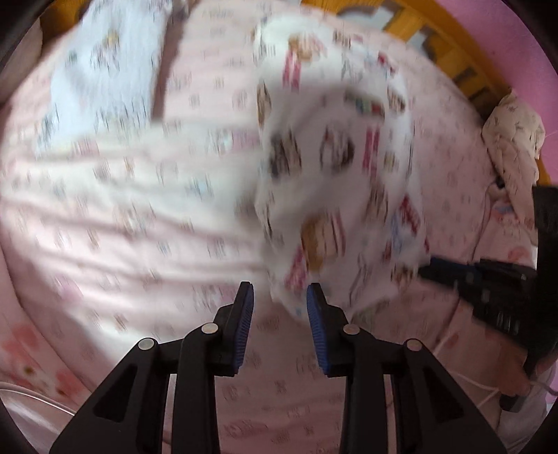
3D dist pixel (429,180) to the pants near (335,158):
19.2 centimetres
range delta pixel (429,180) minus pixel (298,201):
8.9 centimetres
measured depth of the pants near (335,158):
13.6 centimetres
pixel (372,124)-pixel (223,243) closer to camera:
pixel (372,124)
depth to pixel (379,226):
14.7 centimetres
pixel (423,293) observed depth:
21.3 centimetres
